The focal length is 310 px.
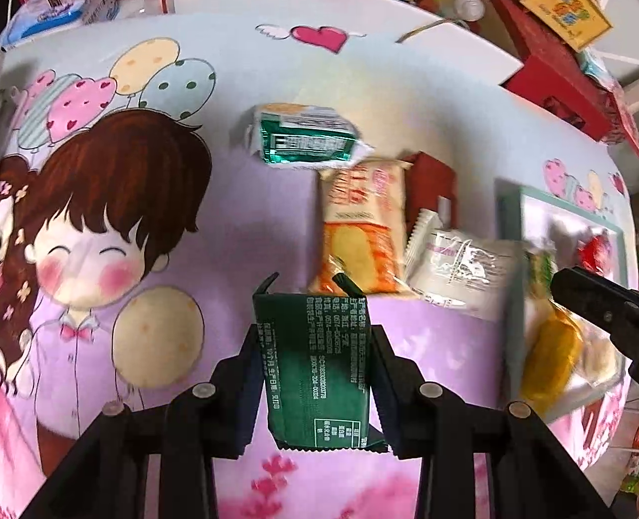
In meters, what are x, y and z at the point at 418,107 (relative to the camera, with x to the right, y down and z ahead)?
(0.089, -0.136, 0.241)

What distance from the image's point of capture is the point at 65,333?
0.469 feet

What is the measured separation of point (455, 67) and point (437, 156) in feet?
0.484

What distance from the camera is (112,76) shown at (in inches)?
6.69

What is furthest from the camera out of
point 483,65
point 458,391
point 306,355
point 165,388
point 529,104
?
point 529,104

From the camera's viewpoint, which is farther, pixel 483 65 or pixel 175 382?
pixel 483 65

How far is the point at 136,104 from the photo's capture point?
0.570 ft

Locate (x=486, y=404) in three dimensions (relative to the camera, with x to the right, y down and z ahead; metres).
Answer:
(0.146, 0.127, 0.218)

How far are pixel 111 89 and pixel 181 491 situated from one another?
10.01 inches

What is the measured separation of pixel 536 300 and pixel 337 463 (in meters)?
0.235

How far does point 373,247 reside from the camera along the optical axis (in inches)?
6.79

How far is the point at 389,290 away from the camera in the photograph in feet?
0.570

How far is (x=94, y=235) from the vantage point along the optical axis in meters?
0.156

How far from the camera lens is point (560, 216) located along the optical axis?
0.276 m

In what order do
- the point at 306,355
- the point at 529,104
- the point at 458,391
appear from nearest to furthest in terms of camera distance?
the point at 306,355, the point at 458,391, the point at 529,104

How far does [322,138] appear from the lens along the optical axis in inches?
6.34

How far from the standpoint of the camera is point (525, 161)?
10.92 inches

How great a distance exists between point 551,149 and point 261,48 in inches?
14.56

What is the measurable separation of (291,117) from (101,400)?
0.703ft

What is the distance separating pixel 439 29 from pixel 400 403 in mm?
341

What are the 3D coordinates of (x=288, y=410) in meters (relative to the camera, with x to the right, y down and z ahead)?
(-0.011, 0.056, 0.103)

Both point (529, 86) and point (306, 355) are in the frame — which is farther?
point (529, 86)

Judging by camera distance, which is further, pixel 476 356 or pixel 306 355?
pixel 476 356
